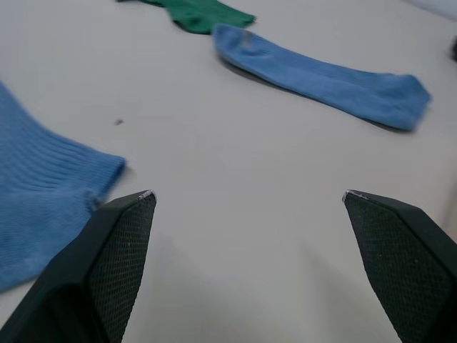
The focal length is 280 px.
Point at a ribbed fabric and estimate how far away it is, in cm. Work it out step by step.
Location: (393, 100)
Endpoints: (217, 50), (425, 107)
Apparent size = √((425 - 217)² + (107 - 50)²) = 216 px
Physical size ≈ 21.1 cm
Distance from the camera = focal length × physical size / apparent size = 280 × 21.1 / 216 = 27.4 cm
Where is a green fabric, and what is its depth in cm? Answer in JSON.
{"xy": [196, 16], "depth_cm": 31.7}
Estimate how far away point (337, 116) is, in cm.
24.4
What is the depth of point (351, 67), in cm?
31.6
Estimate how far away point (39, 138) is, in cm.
16.0
